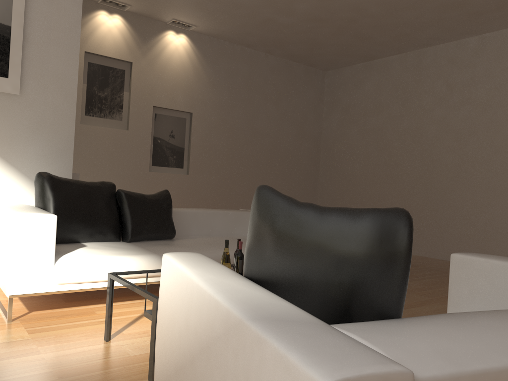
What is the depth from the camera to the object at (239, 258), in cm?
283.0
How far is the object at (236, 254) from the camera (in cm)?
293.5
